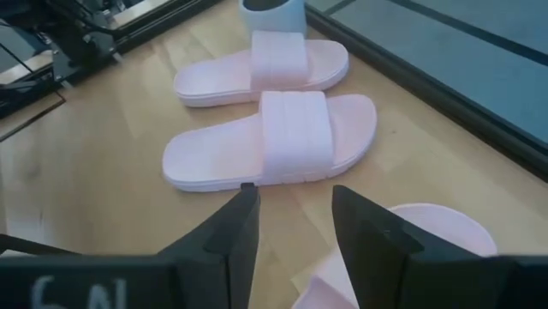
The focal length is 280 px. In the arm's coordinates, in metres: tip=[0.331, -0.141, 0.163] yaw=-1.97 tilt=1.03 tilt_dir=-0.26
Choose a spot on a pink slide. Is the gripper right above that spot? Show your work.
Pink slide: at (297, 142)
Going straight down, the gripper lands at: (326, 275)
Offset right in the picture ≈ -0.014 m
Offset up in the picture ≈ 0.125 m
Picture right, in the arm's axes = (cos(yaw), sin(yaw)) = (cos(-1.97), sin(-1.97)) = (-0.389, -0.921)
Picture up, in the arm's axes = (-sin(yaw), cos(yaw)) = (0.921, -0.389)
Move = offset right × picture right + offset up × picture up = -0.014 × (-0.389, -0.921) + 0.125 × (0.921, -0.389) = (0.121, -0.036) m
Goal = tip + move = (0.331, -0.141) + (0.121, -0.036) = (0.452, -0.177) m
Length of the move = √(0.121² + (-0.036)²) = 0.126 m
Lined up (within 0.02 m)? 0.126 ≥ 0.02, so no
